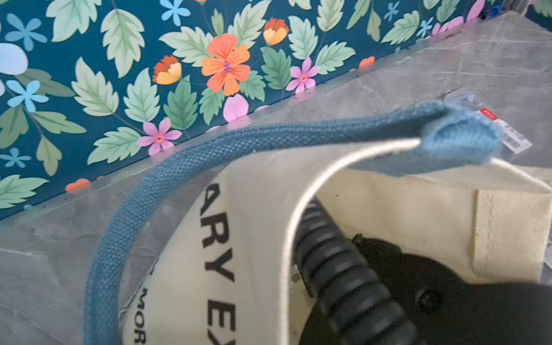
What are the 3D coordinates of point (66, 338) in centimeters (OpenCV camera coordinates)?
(-22.0, 16.5, 32.6)

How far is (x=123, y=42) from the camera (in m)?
0.39

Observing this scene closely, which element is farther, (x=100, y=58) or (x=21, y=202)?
(x=21, y=202)

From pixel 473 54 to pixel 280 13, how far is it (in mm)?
349

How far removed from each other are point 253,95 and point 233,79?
4.3cm

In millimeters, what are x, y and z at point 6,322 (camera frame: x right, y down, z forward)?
(-295, 155, 341)

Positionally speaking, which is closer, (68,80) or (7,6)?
(7,6)

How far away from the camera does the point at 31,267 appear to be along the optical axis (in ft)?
1.24

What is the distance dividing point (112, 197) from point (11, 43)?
0.18 metres

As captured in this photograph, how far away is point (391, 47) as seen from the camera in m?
0.59

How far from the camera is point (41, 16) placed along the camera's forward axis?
337 millimetres

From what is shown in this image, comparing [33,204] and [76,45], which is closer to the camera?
[76,45]

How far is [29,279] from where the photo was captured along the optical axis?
0.37 metres

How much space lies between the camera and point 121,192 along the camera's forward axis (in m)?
0.43

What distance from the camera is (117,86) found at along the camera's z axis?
0.41 metres

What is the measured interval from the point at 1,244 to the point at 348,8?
56.0 centimetres

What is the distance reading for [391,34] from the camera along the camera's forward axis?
575 millimetres

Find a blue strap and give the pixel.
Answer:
[115,263]
